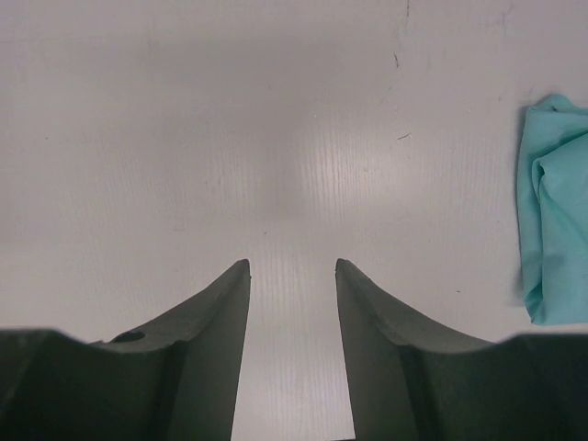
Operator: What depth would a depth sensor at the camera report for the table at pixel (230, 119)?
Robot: 33.3 centimeters
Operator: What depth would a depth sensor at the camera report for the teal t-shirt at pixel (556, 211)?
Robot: 32.4 centimeters
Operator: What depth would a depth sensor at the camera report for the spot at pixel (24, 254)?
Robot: 35.8 centimeters
